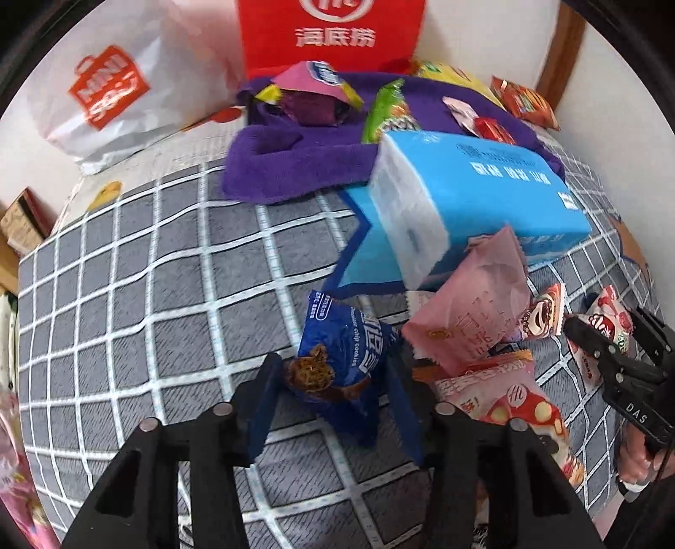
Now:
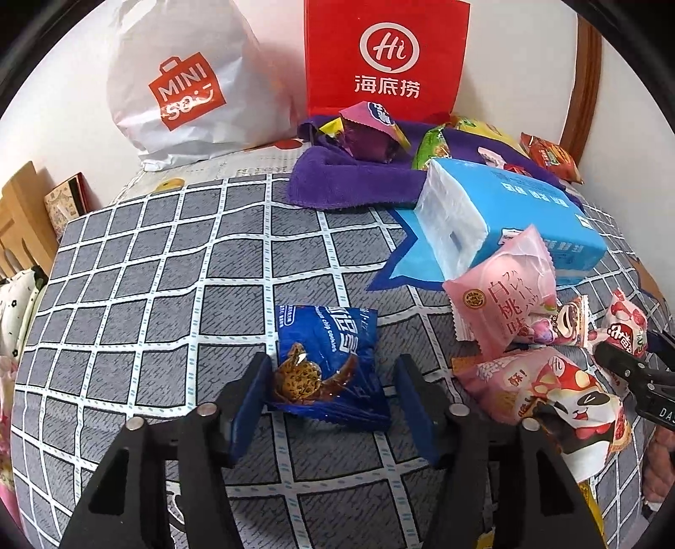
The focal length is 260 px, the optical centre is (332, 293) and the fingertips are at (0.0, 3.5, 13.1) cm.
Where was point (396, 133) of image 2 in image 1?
[345, 93]
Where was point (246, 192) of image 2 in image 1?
[179, 193]
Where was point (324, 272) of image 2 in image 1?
[267, 288]
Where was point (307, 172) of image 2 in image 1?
[238, 165]
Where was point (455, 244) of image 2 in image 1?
[413, 244]
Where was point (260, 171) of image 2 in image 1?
[196, 158]
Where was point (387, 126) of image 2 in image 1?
[333, 86]
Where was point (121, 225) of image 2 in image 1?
[67, 256]
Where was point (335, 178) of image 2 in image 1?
[269, 170]
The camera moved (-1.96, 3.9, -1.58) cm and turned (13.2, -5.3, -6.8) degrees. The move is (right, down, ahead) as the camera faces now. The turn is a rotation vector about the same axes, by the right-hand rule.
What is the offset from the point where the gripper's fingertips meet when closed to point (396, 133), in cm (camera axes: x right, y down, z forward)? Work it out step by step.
In image 1: (345, 93)
Lens distortion: too large to triangulate
Estimated depth ≈ 23.0 cm
Right of the camera ≈ 6.7 cm
Down from the camera ≈ -16.8 cm
Offset = (right, down, depth) - fingertips = (6.7, -16.8, 23.0) - (0.0, 3.5, 13.1) = (6.7, -20.3, 9.9) cm
Between the fingers? no
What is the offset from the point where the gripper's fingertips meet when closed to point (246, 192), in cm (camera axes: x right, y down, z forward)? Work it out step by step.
In image 1: (179, 193)
Lens distortion: too large to triangulate
Estimated depth ≈ 20.9 cm
Right of the camera ≈ -7.7 cm
Down from the camera ≈ -8.9 cm
Offset = (right, down, depth) - fingertips = (-7.7, -8.9, 20.9) - (0.0, 3.5, 13.1) = (-7.7, -12.4, 7.8) cm
Between the fingers? no
